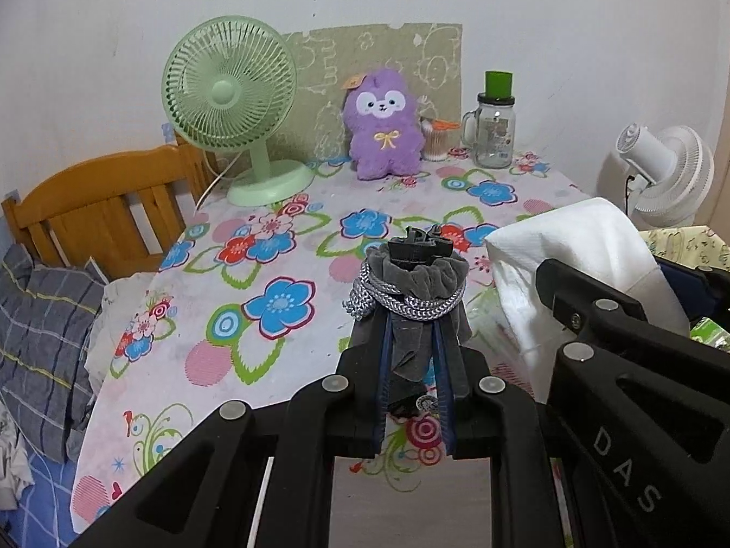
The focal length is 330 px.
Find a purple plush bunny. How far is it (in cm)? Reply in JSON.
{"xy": [379, 114], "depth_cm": 57.5}
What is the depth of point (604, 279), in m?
0.110
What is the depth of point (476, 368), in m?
0.086
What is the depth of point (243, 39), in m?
0.366
